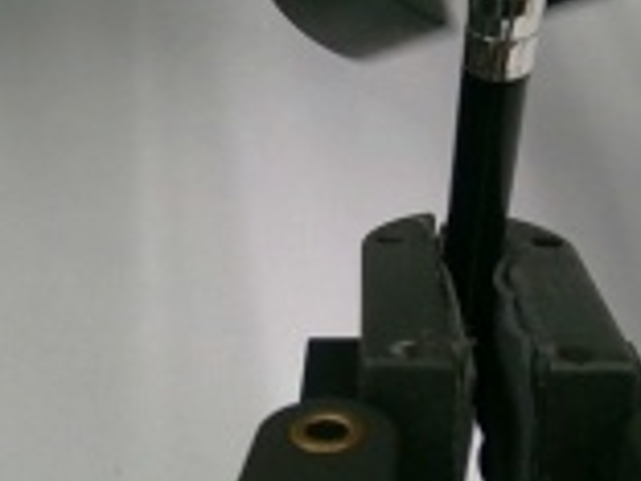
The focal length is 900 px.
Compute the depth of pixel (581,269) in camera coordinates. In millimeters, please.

94 mm

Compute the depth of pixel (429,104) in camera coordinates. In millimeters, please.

254 mm

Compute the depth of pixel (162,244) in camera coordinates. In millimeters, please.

239 mm

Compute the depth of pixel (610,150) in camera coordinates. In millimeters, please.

237 mm

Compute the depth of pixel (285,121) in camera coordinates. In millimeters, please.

257 mm

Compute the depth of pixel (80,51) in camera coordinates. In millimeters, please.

283 mm

